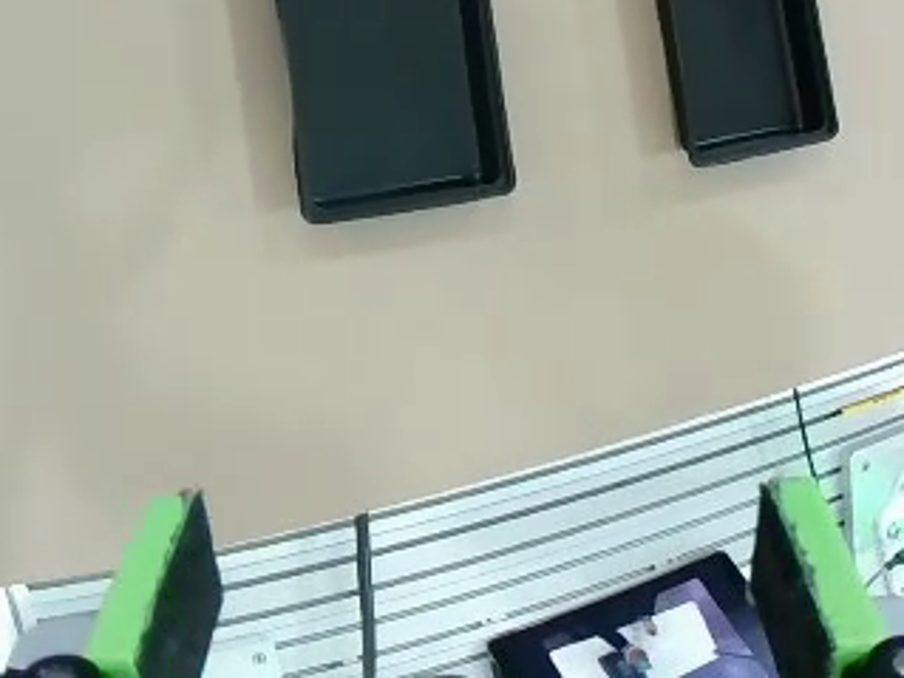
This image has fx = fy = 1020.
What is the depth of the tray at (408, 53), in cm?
64.1
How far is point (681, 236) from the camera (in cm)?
72.7
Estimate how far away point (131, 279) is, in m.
0.58
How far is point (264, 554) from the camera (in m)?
0.74
